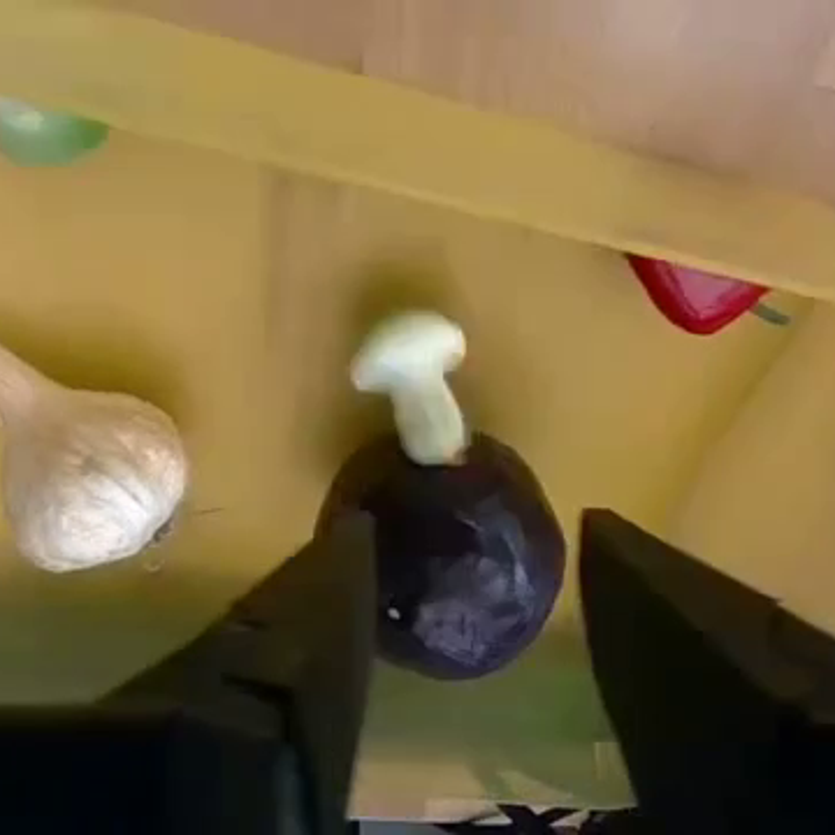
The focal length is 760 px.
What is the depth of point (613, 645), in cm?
9.1
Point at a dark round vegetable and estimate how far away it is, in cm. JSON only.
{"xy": [441, 553], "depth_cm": 20.0}
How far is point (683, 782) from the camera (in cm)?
7.4
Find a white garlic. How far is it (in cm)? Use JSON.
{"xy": [80, 472], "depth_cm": 18.6}
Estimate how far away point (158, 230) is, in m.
0.181
